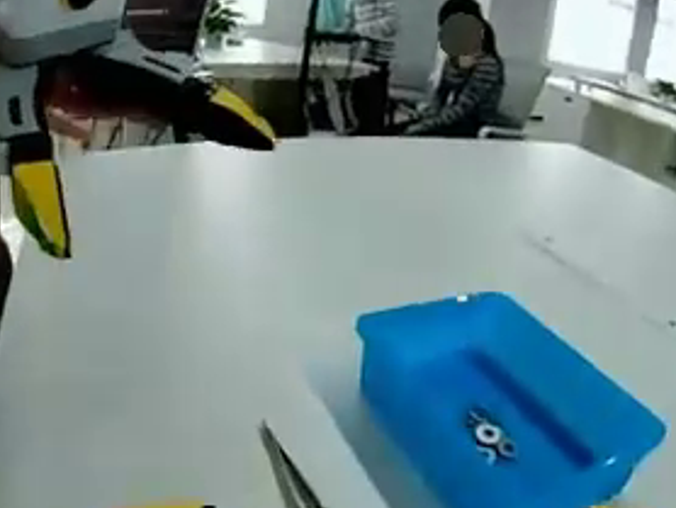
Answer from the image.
I want to know how far the surface at (672, 360) is from the camera.
1) 0.255m 2) 0.570m 3) 0.853m 4) 0.382m
4
Tell me if the surface at (611, 156) is beyond 1.4m from the camera.
1) Yes 2) No
1
From the camera's viewpoint, is the surface at (533, 501) closer in than the surface at (336, 429)?
1) No 2) Yes
2
what depth is the surface at (171, 365) at
1) 0.209m 2) 0.338m
2
Distance of the surface at (417, 13) from the lens?
1) 11.797m 2) 4.520m 3) 7.303m
2
Depth of the surface at (412, 506) from the viewer?
1) 0.125m 2) 0.247m 3) 0.063m
2
What is the distance between the surface at (611, 156) and the surface at (412, 506), measured point to point?
1) 3.285m 2) 0.565m 3) 1.016m 4) 1.827m
1
